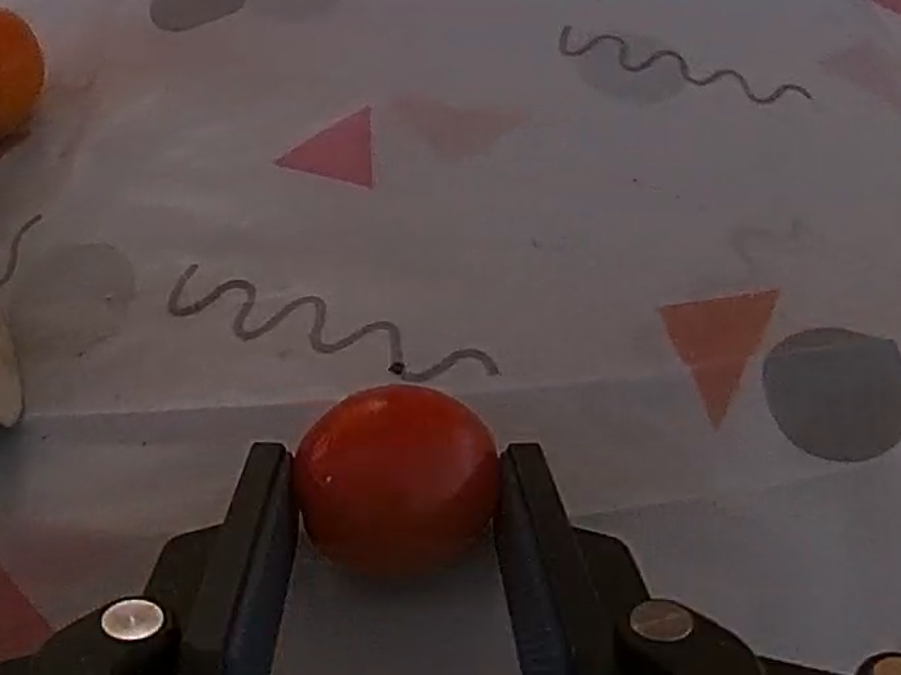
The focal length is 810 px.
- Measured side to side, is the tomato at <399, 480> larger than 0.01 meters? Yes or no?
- Yes
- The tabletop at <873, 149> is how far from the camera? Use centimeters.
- Roughly 17.0 centimeters from the viewpoint.
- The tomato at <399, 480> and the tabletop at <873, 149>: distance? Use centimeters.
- About 14.2 centimeters.
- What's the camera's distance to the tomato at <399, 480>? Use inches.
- The tomato at <399, 480> sits about 4.3 inches away.
